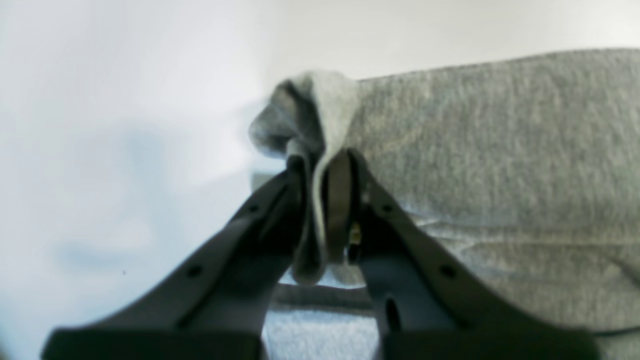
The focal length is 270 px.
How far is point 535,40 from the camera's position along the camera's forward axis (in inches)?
3.69

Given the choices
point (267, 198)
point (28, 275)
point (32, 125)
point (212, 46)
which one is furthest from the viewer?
point (28, 275)

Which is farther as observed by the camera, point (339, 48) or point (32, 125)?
point (32, 125)

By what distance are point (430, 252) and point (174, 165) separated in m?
0.142

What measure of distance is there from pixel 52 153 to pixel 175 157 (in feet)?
0.351

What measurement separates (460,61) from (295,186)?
77 mm

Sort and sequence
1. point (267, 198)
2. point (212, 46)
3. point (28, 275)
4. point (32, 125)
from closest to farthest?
1. point (267, 198)
2. point (212, 46)
3. point (32, 125)
4. point (28, 275)

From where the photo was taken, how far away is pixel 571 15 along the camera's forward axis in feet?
0.293

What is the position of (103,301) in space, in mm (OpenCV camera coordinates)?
(-183, 98, 221)

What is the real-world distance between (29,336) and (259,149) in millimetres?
371

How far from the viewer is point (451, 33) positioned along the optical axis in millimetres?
99

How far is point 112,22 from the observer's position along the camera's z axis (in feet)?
0.447

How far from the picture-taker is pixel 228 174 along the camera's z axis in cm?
14.3

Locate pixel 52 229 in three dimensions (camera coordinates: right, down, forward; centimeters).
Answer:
(-21.4, 3.7, 21.1)

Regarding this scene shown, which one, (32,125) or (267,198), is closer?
(267,198)

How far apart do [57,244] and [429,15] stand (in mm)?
301

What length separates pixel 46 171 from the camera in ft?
0.623

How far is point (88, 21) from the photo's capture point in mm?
141

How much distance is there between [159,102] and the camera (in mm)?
142

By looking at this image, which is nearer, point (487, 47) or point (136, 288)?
point (487, 47)

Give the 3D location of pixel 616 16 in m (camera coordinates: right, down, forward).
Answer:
(0.096, -0.055, 0.086)

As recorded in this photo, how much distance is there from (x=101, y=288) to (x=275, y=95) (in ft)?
0.734

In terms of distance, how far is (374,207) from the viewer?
85 millimetres
